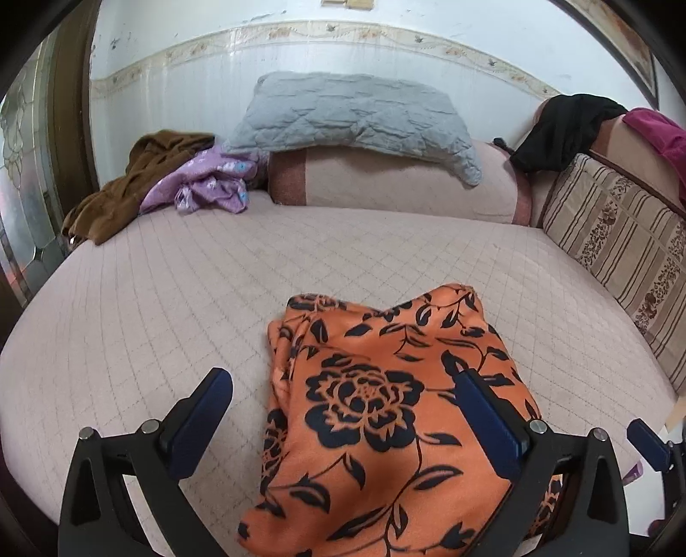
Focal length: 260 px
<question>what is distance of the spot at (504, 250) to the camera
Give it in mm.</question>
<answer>512</answer>
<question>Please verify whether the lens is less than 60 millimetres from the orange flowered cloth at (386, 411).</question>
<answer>no</answer>
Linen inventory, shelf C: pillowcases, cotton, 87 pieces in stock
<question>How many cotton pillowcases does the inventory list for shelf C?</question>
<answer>87 pieces</answer>
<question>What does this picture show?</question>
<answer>A gripper's dark fingers reach toward a patterned cloth on a pale quilted surface, with cushions and heaped clothes along the back.</answer>
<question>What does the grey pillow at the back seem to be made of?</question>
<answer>It seems to be covered in soft, quilted fabric.</answer>
